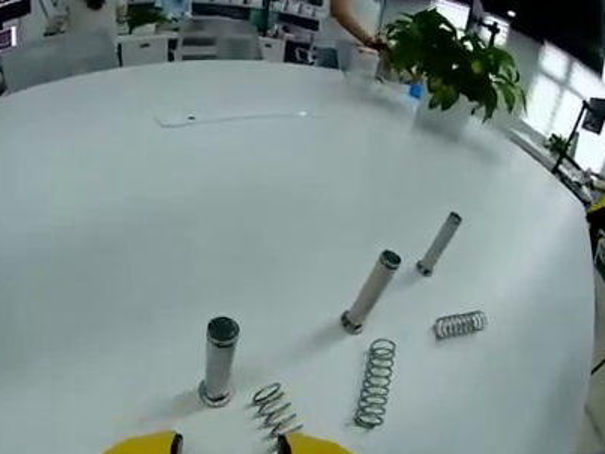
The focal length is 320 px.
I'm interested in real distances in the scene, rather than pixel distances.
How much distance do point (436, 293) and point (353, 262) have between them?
76 millimetres

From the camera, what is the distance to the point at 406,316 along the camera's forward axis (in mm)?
213

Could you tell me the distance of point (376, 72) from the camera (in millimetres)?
921

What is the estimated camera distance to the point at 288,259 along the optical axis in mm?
228

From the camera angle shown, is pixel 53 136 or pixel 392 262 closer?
pixel 392 262

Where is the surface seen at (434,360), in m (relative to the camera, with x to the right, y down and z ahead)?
(0.093, 0.083, 0.189)

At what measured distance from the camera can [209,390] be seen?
0.126 m

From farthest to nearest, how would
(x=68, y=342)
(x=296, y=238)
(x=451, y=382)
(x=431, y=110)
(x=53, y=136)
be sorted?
(x=431, y=110) > (x=53, y=136) > (x=296, y=238) > (x=451, y=382) > (x=68, y=342)

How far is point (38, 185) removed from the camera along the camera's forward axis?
23.7 centimetres

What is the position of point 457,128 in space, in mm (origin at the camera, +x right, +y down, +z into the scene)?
(424, -279, 762)

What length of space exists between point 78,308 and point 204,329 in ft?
0.263

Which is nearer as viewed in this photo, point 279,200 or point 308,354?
point 308,354

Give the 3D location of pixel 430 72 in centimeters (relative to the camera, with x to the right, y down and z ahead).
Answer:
(32.4, -38.3, 66.9)

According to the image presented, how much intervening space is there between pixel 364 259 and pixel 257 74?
2.395ft

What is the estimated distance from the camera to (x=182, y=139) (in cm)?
36.1

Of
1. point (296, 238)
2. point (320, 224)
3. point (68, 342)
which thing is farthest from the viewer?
point (320, 224)

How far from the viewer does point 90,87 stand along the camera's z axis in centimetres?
55.6

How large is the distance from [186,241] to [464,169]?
558mm

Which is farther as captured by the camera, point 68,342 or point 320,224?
point 320,224

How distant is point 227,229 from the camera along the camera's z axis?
239mm

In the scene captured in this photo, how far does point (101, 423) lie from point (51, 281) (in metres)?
0.107

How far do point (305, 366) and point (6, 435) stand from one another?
0.169m

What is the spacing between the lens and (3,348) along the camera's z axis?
0.364 ft
